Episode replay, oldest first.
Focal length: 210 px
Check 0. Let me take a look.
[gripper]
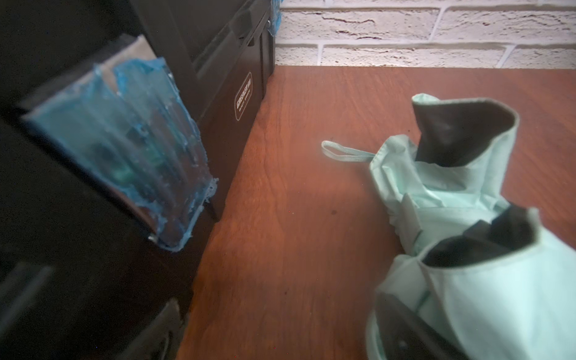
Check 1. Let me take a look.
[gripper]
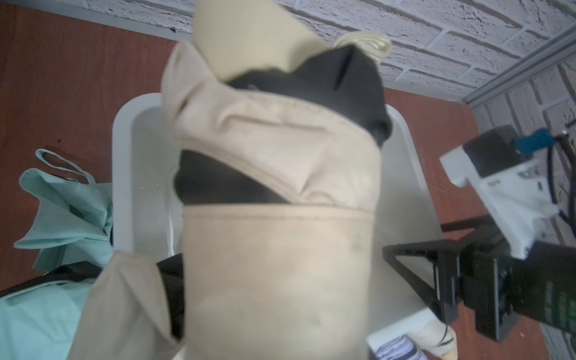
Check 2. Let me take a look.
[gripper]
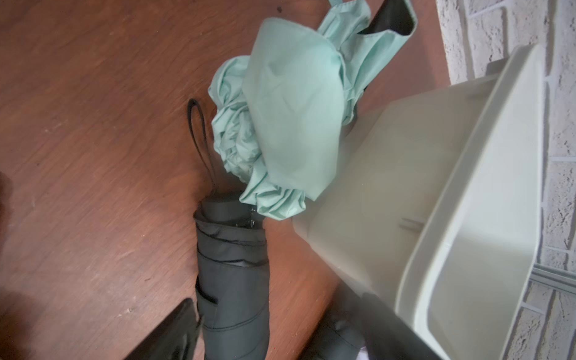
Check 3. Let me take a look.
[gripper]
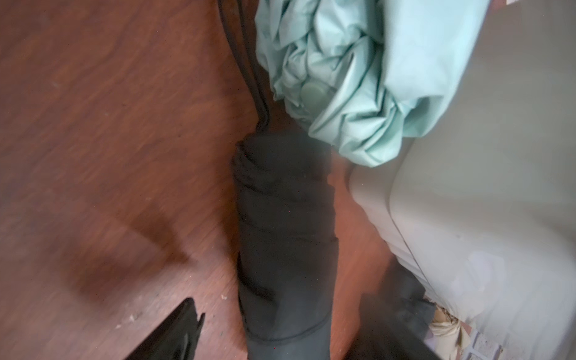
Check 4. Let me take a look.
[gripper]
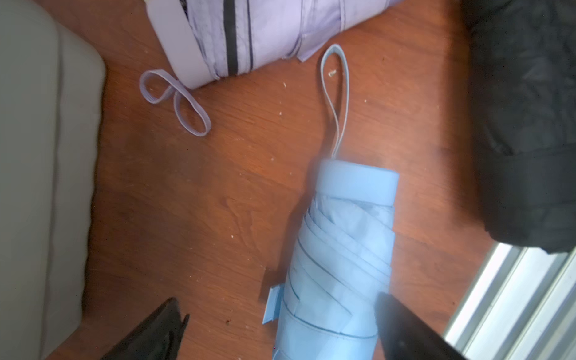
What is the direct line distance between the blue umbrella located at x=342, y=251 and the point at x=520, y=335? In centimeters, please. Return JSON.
{"estimate_cm": 17.2}
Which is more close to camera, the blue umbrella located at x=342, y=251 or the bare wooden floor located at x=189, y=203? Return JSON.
{"estimate": "blue umbrella"}
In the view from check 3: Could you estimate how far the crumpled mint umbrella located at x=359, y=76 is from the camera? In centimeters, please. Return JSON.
{"estimate_cm": 7.9}
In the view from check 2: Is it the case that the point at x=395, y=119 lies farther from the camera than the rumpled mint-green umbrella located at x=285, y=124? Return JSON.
{"estimate": true}
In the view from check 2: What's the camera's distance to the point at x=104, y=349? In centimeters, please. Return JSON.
{"estimate_cm": 15.0}
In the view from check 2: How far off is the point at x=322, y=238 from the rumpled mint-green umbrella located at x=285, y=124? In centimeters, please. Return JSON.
{"estimate_cm": 9.9}
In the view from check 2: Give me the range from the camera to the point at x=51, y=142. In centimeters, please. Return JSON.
{"estimate_cm": 12.4}
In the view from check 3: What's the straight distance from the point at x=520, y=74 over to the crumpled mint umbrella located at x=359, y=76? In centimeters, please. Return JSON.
{"estimate_cm": 10.5}
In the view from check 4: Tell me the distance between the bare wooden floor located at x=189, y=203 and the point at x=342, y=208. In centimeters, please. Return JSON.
{"estimate_cm": 13.0}
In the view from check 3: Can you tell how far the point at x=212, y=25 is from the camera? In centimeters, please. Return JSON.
{"estimate_cm": 10.1}
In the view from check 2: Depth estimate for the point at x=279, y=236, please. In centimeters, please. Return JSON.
{"estimate_cm": 22.7}
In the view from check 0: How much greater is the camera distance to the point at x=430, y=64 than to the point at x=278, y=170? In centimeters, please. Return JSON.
{"estimate_cm": 17.3}
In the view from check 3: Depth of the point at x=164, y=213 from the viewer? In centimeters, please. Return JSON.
{"estimate_cm": 10.0}
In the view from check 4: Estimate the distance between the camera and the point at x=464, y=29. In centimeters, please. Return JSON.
{"estimate_cm": 14.5}
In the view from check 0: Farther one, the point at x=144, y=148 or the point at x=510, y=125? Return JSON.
{"estimate": "point at x=510, y=125"}
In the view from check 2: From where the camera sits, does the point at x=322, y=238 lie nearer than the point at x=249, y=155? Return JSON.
{"estimate": false}
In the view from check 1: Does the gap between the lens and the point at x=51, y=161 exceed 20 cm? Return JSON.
{"estimate": true}
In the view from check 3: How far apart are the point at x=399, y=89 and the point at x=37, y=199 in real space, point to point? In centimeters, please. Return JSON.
{"estimate_cm": 13.8}
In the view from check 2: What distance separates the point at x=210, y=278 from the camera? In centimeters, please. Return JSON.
{"estimate_cm": 15.4}
